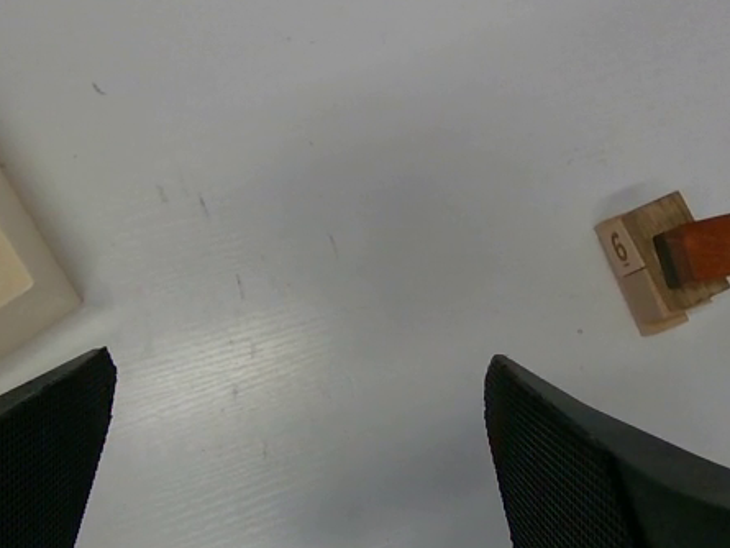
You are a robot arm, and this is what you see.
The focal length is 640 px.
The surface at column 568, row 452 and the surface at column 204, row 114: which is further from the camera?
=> The surface at column 204, row 114.
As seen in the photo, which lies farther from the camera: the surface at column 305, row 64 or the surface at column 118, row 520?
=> The surface at column 305, row 64.
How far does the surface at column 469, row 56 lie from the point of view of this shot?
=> Approximately 43.8 cm.
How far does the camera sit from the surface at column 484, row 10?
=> Approximately 44.5 cm.
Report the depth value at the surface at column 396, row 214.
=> Approximately 41.4 cm.
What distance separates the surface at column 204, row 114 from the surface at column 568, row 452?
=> Approximately 37.4 cm.
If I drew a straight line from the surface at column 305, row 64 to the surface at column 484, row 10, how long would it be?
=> Approximately 12.8 cm.
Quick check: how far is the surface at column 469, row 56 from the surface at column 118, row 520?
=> Approximately 37.0 cm.
